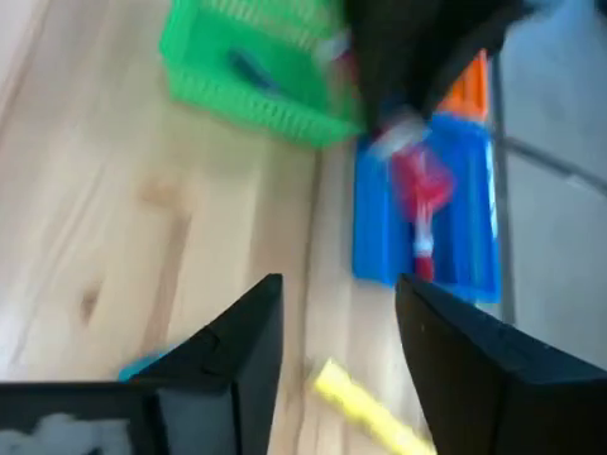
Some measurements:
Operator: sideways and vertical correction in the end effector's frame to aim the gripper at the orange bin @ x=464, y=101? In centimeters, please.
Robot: 12.8 centimeters to the right and 2.9 centimeters up
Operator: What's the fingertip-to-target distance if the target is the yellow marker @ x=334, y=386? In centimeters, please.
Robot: 19.6 centimeters
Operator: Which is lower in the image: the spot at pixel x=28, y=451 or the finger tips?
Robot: the spot at pixel x=28, y=451
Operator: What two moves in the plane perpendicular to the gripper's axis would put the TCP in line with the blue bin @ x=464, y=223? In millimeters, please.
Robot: 124 millimeters to the right and 69 millimeters down
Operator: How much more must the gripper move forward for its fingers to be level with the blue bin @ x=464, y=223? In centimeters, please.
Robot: 23.9 centimeters
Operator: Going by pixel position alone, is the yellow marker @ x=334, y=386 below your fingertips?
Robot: yes
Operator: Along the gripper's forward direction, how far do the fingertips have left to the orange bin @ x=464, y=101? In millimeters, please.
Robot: 286 millimeters
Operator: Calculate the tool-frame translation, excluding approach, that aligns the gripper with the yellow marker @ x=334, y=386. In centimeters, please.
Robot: 0.7 centimeters to the right and 14.8 centimeters down
